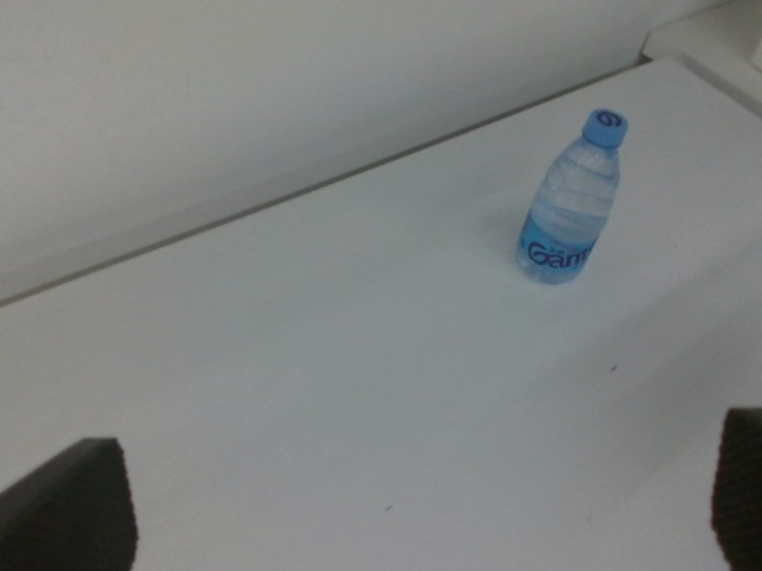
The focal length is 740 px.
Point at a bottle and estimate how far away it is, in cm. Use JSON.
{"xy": [565, 222], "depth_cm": 62.6}
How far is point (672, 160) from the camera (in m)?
0.815
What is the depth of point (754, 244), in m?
0.747
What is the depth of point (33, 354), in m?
0.558
